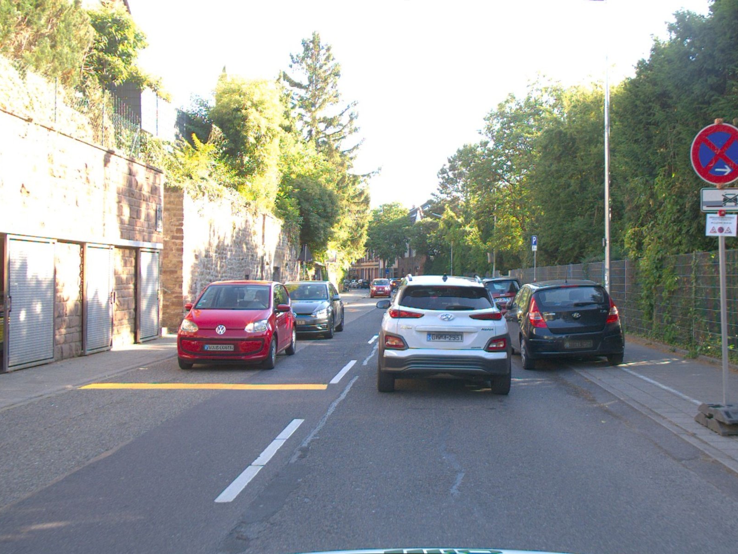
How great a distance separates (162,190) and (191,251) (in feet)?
8.30

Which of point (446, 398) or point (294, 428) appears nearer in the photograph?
point (294, 428)

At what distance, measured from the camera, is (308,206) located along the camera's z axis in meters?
38.2

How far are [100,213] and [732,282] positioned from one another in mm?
11905

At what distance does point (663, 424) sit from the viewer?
764 cm

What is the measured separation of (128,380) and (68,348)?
2.96 meters

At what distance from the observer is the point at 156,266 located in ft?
58.4

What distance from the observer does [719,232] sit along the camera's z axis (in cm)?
1295

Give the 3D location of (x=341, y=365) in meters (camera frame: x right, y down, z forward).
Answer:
(-0.49, 1.48, 13.20)

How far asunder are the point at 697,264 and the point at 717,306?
52.0 inches

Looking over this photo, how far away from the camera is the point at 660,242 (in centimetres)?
1685

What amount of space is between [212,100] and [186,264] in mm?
7832

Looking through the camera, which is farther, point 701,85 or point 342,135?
point 342,135

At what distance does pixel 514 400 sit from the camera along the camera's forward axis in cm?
948

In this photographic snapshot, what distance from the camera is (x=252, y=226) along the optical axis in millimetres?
27074

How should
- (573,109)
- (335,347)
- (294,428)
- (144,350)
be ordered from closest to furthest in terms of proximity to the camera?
1. (294,428)
2. (144,350)
3. (335,347)
4. (573,109)

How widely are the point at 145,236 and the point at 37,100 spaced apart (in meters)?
3.84

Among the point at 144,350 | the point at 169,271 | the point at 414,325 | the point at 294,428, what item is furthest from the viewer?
the point at 169,271

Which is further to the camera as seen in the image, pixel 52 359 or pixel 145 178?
pixel 145 178

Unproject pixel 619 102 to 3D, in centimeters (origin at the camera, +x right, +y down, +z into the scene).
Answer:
(593, -393, 1736)

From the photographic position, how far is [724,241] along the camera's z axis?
1292 cm

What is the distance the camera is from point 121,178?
1601 centimetres

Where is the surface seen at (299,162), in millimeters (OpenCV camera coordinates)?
(-3692, -5741, 39536)
